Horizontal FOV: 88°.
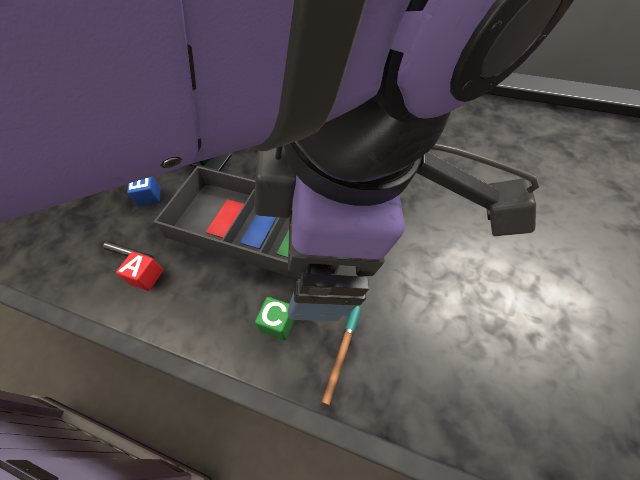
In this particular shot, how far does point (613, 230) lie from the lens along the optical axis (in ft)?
1.992

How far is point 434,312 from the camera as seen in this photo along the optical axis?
21.15 inches

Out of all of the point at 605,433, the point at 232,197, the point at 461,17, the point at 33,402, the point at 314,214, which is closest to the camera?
the point at 461,17

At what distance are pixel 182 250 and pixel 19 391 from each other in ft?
4.373

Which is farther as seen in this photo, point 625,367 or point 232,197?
point 232,197

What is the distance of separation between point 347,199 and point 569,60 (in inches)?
110.75

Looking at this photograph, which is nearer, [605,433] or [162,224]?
[605,433]

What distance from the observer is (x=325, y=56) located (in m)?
0.066

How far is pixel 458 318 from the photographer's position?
530 millimetres

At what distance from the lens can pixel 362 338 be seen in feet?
1.704

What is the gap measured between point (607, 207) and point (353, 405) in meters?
0.606

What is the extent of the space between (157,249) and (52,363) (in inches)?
48.44

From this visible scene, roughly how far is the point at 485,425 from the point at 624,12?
8.504ft

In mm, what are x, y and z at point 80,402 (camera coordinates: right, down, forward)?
(-943, 640, 1311)

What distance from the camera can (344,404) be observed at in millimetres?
469

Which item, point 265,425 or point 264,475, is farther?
point 265,425

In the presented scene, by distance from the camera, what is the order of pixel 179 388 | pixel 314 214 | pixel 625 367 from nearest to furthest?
pixel 314 214, pixel 625 367, pixel 179 388

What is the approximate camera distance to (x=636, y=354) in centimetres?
48.8

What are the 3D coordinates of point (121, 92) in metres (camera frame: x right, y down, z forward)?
(-0.030, -0.022, 0.050)

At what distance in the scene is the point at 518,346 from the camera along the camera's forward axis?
502 mm

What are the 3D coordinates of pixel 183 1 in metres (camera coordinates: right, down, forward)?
(-0.019, -0.033, 0.046)

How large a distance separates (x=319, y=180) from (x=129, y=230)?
634 millimetres

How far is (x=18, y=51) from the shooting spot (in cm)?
4.0
